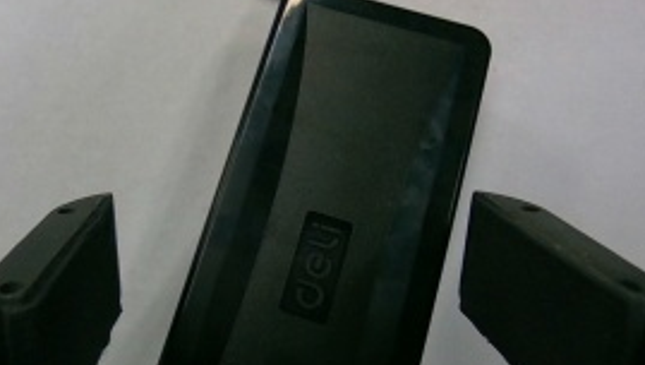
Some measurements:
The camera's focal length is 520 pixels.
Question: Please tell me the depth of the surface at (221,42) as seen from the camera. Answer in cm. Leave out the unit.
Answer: 14.8

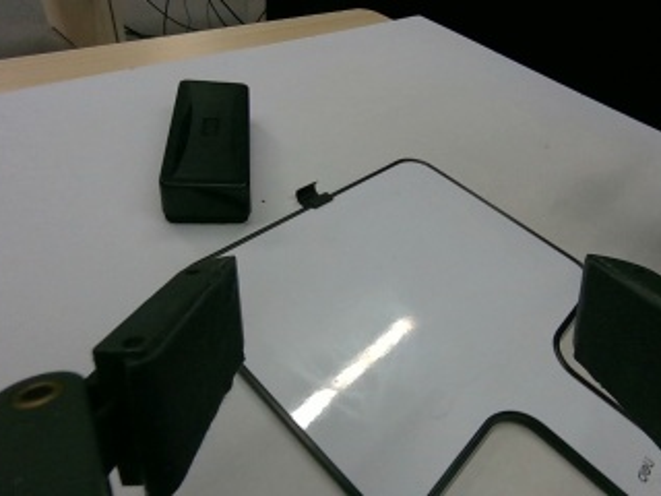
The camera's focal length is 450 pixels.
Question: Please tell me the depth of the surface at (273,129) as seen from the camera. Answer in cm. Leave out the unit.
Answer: 35.6

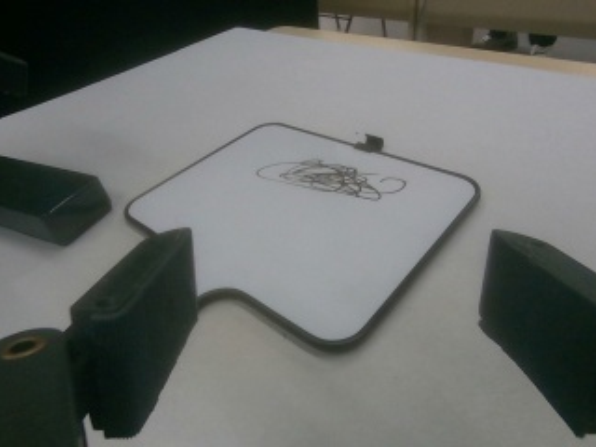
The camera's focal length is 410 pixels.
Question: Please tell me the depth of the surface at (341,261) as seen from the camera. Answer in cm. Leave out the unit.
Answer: 22.8

